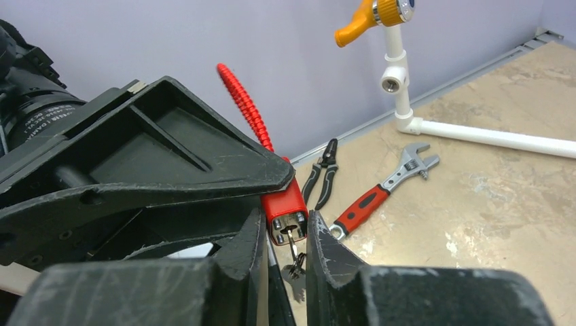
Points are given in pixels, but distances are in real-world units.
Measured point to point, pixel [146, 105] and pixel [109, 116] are 1.7 cm apart.
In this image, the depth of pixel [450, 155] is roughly 52.7 cm.
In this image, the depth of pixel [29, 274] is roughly 13.6 cm.
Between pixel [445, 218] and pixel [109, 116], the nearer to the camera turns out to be pixel [109, 116].
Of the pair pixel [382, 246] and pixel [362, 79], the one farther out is pixel [362, 79].
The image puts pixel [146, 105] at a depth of 13.9 cm.
